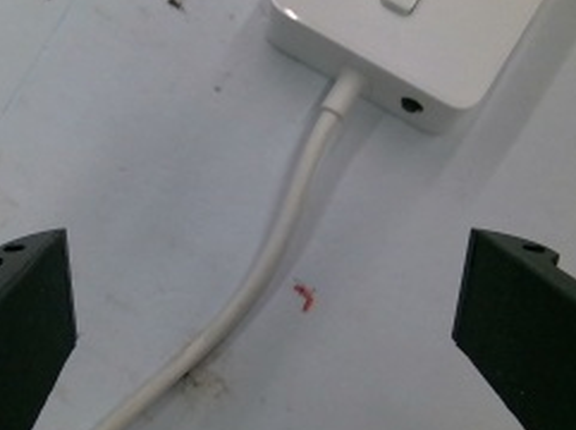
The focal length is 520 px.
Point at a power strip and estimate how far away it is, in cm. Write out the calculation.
Location: (421, 25)
Edges: (280, 48), (512, 48)
Apparent size = 512 - 280 = 232 px
Real size ≈ 8.4 cm
Distance from the camera = focal length · real size / apparent size = 520 · 8.4 / 232 = 18.8 cm
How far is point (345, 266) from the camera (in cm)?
20.8
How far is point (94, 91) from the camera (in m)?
0.222
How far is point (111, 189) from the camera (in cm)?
21.9
